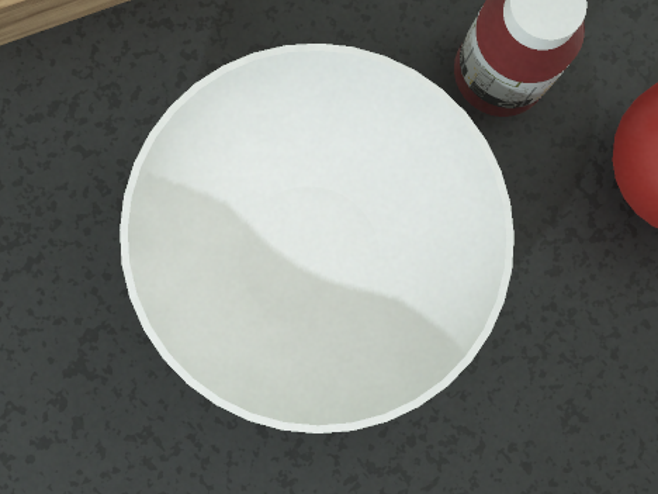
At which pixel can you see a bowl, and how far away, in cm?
(317, 238), 59.0 cm

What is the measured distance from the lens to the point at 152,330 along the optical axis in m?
0.520

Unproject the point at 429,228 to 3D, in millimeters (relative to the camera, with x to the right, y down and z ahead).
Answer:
(43, -8, 584)

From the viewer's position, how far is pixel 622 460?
58.9cm

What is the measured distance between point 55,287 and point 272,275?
93 millimetres

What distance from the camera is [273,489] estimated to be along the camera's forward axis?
576 mm

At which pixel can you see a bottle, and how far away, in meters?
(522,41), 0.531 meters

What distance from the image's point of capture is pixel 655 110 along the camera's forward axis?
1.833 ft

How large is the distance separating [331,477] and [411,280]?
90mm

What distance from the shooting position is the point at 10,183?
0.588 meters

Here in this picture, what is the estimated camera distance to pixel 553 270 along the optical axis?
0.600 m

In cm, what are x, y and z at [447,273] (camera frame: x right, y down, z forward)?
(5.0, 1.1, 57.4)

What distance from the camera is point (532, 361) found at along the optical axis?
59.3 cm

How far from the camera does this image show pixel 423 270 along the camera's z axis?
1.912 feet
